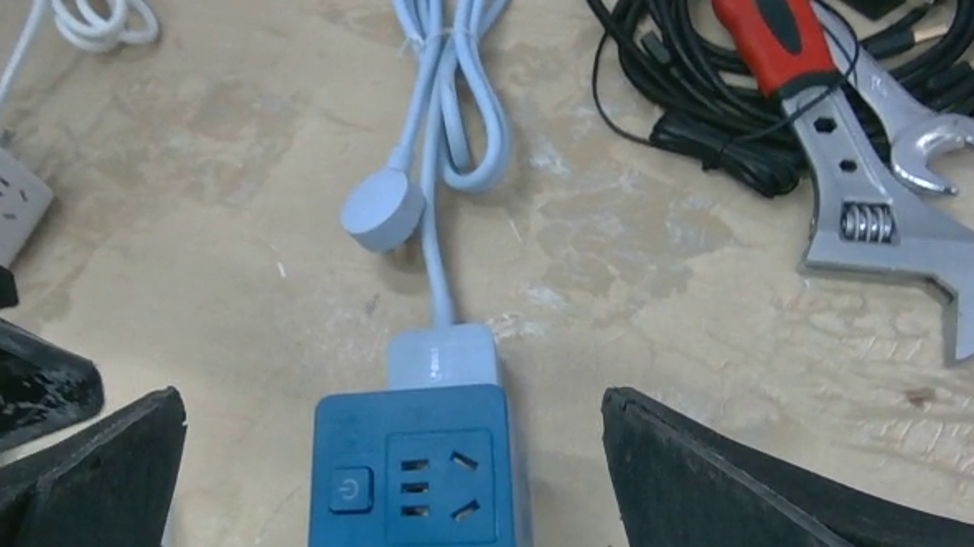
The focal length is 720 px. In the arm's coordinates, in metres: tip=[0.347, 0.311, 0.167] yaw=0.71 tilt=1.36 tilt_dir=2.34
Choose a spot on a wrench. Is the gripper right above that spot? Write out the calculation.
Wrench: at (885, 236)
Spot straight below the gripper: (456, 489)
Gap right in the picture ≈ 0.157 m
Gap up in the picture ≈ 0.101 m
Picture right, in the arm's axes = (cos(yaw), sin(yaw)) = (cos(0.71), sin(0.71)) = (0.758, 0.652)
Picture up, in the arm's axes = (-sin(yaw), cos(yaw)) = (-0.652, 0.758)
Move = gap right * picture right + gap up * picture up = 0.157 * (0.758, 0.652) + 0.101 * (-0.652, 0.758) = (0.053, 0.179) m
Goal = tip + move = (0.347, 0.311) + (0.053, 0.179) = (0.400, 0.490) m
Length of the move = sqrt(0.053^2 + 0.179^2) = 0.187 m
Lined up (within 0.02 m)? 0.187 >= 0.02, so no
